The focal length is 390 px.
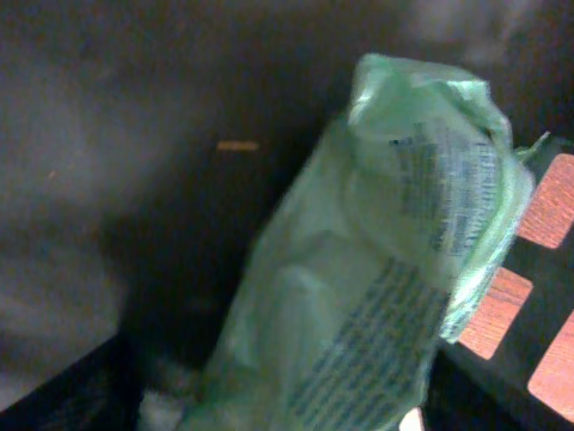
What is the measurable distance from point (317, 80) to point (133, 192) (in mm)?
50

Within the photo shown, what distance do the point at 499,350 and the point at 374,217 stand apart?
67 mm

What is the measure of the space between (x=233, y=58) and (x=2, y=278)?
6.7cm

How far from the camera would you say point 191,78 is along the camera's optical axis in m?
0.082

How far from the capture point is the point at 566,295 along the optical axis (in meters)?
0.101

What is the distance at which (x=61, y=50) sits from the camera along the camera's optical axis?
0.070 meters

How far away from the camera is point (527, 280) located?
0.354 ft

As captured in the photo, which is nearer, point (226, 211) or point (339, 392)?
point (339, 392)

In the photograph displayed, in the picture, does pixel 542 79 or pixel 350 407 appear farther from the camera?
pixel 542 79

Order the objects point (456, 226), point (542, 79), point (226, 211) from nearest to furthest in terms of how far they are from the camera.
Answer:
point (456, 226)
point (226, 211)
point (542, 79)

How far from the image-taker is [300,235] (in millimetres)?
79

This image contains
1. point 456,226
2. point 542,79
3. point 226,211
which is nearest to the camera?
point 456,226

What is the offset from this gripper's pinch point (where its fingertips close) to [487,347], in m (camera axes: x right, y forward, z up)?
(0.061, 0.016, -0.004)

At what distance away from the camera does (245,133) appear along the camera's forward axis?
0.298ft

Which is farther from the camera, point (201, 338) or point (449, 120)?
point (201, 338)

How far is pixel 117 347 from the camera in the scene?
0.281ft

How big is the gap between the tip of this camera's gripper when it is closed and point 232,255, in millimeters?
26

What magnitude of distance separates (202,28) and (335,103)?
3.7cm

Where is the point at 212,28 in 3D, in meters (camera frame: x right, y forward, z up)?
(-0.016, 0.080, 0.039)

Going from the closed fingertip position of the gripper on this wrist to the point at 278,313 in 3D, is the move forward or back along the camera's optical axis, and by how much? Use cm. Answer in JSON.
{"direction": "back", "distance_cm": 1.8}

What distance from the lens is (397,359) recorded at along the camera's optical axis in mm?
67

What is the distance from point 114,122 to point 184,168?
17 mm

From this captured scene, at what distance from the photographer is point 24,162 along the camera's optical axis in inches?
2.89

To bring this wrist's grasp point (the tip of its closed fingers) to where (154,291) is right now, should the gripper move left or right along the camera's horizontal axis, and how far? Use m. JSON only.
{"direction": "left", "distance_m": 0.029}

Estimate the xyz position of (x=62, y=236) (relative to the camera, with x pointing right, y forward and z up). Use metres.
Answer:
(-0.048, 0.081, -0.004)

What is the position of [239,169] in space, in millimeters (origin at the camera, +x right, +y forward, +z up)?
(-11, 93, 11)

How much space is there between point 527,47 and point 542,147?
3.1cm
